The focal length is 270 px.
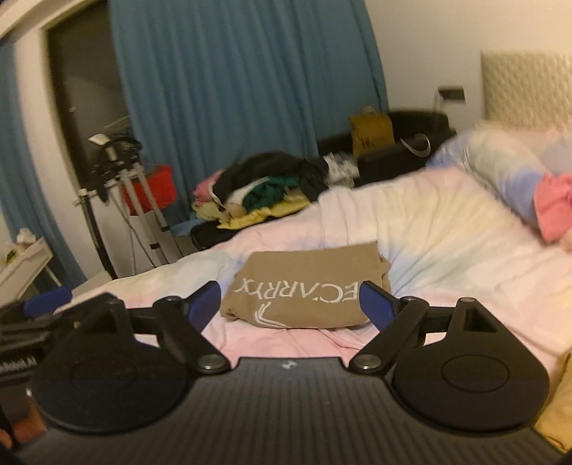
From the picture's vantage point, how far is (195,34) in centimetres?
112.6

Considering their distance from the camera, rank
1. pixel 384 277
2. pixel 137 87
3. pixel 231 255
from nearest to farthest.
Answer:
1. pixel 384 277
2. pixel 231 255
3. pixel 137 87

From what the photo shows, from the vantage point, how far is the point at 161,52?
43.68 inches

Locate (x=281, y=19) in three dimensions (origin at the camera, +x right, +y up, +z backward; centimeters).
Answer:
(-5.4, 118.0, -120.4)

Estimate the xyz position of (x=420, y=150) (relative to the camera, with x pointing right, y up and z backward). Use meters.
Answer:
(0.596, 0.340, -1.089)

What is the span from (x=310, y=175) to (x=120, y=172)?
81.5cm

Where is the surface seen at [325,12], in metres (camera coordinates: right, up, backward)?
(0.218, 1.334, -1.276)

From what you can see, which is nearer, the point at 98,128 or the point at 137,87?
the point at 137,87

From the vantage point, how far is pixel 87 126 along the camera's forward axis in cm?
138.4

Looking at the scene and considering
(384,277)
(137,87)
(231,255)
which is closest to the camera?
(384,277)

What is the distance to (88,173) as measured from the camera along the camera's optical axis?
148.4cm

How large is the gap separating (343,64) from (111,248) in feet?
6.522

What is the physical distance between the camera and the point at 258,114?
4.552ft

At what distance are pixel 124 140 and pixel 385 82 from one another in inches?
62.42

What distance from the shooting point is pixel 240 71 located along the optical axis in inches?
49.39

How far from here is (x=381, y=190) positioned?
2.223 feet

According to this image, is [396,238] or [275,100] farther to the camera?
[275,100]

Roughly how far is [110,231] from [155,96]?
0.969 meters

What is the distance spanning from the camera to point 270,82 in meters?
1.328

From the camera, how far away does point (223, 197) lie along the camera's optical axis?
3.845 feet

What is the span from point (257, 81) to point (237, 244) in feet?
3.511

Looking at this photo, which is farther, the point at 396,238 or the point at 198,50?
the point at 198,50

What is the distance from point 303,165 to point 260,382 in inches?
45.04
